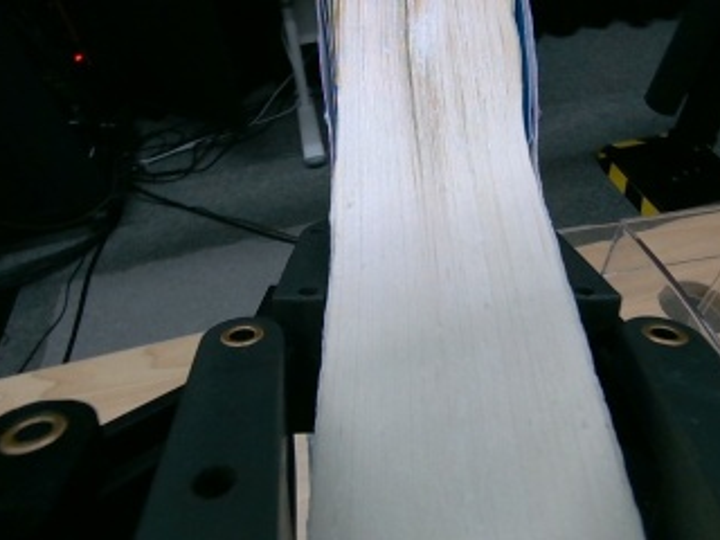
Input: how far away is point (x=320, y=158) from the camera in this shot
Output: approximately 1.64 m
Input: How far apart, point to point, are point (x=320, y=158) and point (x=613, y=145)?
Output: approximately 0.95 m
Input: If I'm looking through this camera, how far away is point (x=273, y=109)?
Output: approximately 1.91 m
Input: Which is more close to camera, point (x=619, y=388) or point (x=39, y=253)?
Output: point (x=619, y=388)
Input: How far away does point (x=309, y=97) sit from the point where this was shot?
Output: approximately 1.82 m
